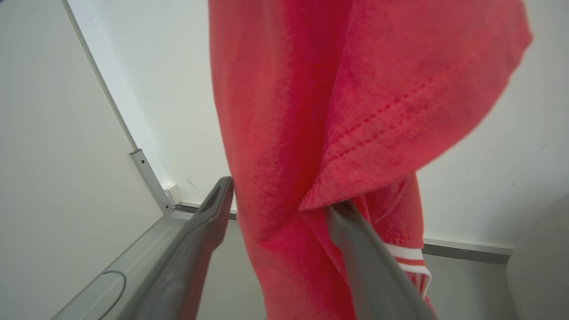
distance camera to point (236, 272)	70 centimeters
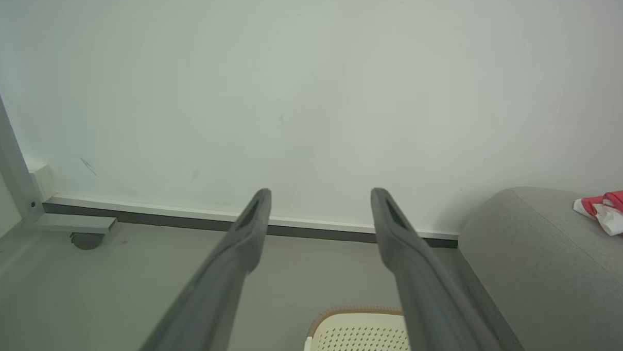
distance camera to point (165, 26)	50 centimeters
